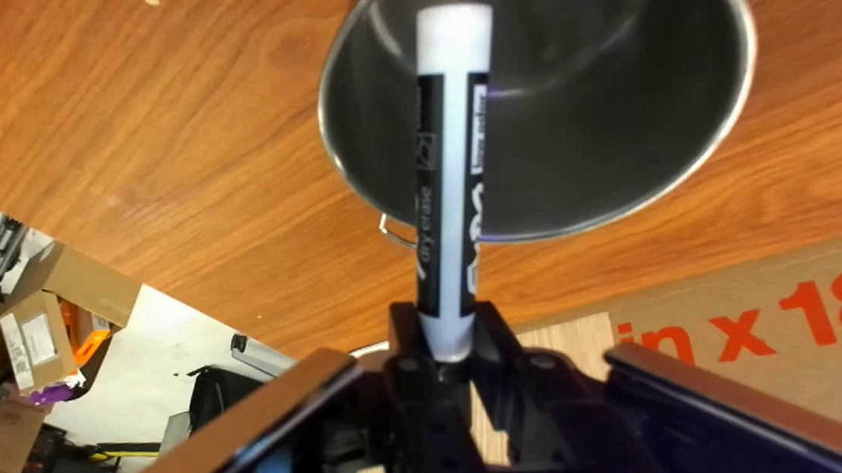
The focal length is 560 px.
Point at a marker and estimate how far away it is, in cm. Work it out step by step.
Position in the image: (453, 183)
Opposite edges: (418, 184), (482, 184)
Apparent size = 482 - 418 = 64 px
True size ≈ 1.6 cm
Depth = focal length × true size / apparent size = 560 × 1.6 / 64 = 14.0 cm
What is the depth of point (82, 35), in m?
0.22
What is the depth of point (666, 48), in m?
0.15
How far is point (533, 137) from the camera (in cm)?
19.6
